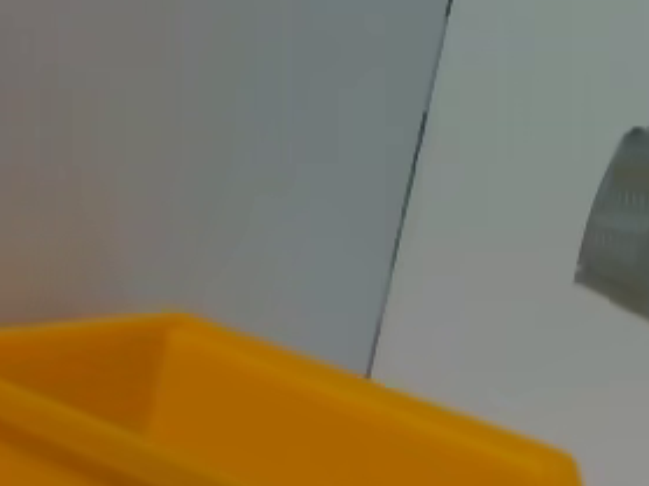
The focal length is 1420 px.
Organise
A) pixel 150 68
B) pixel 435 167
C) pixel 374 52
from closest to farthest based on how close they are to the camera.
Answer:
pixel 150 68, pixel 374 52, pixel 435 167

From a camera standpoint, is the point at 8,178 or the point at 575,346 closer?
the point at 8,178

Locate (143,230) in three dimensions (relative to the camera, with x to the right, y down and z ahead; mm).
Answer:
(-74, -6, 596)

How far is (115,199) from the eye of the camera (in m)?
0.572

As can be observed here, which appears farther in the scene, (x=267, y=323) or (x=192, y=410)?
(x=267, y=323)

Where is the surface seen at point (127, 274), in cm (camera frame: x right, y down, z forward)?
(-8.0, 1.2, 59.5)

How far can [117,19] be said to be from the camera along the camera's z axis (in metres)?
0.543

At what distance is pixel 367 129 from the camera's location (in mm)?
752

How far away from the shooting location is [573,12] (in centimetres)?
77.0

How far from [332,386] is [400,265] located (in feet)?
0.946

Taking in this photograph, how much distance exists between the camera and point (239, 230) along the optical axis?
663mm

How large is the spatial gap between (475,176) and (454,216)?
1.04 inches

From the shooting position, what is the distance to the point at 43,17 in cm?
50.8

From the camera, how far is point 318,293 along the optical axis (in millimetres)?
754

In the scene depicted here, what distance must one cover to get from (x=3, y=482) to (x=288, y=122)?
0.265 metres

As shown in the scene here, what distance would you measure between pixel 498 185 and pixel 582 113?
6.4cm

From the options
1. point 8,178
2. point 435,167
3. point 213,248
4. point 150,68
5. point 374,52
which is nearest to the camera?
point 8,178

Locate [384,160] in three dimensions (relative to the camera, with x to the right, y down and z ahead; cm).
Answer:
(3.2, -4.5, 78.0)

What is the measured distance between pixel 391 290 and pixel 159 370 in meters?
0.270

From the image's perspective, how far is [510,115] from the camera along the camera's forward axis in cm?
79.0

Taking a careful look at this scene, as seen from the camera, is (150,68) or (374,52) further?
(374,52)

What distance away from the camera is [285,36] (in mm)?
655

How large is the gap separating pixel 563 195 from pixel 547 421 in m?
0.127
